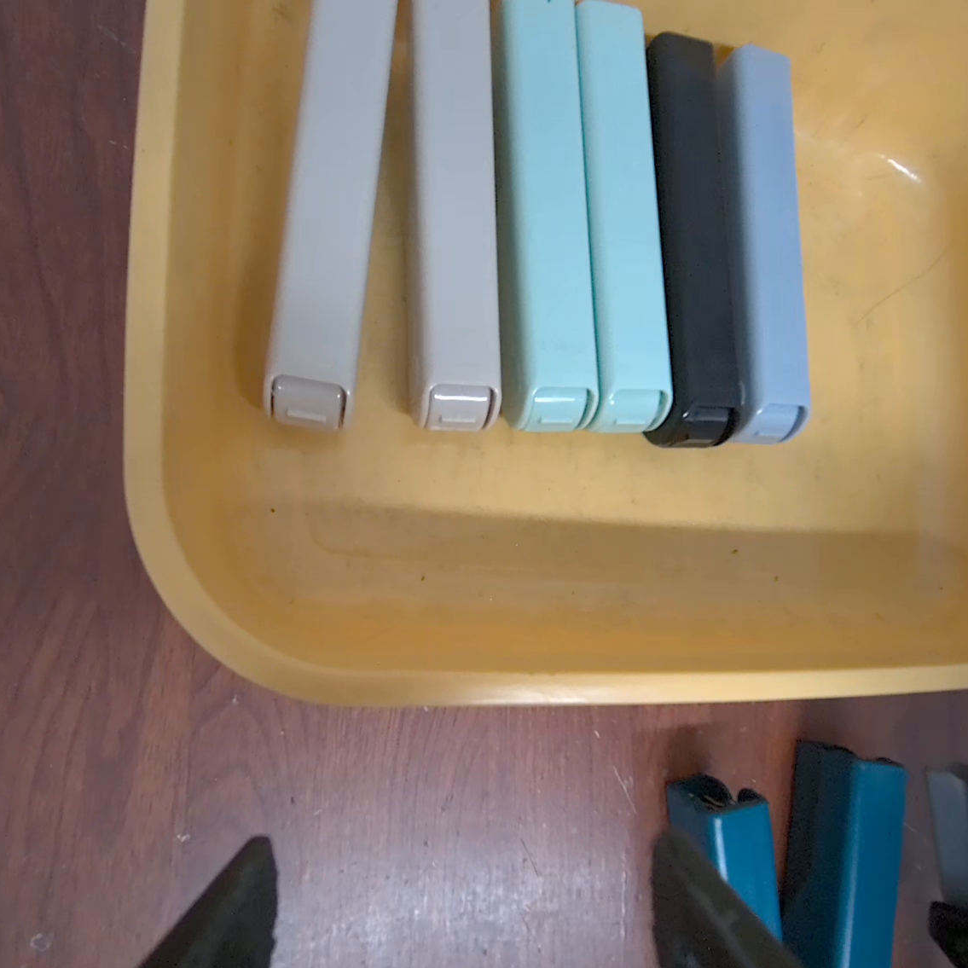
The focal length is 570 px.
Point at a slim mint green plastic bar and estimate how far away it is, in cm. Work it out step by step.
Position in the image: (547, 321)
Edges: (498, 216), (586, 214)
Span in pixels = √((586 − 498)² + (216 − 214)²) = 88 px
Real span ≈ 3.1 cm
Depth = focal length × real span / span in pixels = 570 × 3.1 / 88 = 20.1 cm
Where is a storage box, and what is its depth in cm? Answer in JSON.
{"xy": [923, 548], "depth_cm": 27.6}
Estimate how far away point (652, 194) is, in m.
0.208
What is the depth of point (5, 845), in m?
0.170
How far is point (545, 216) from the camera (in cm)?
19.6
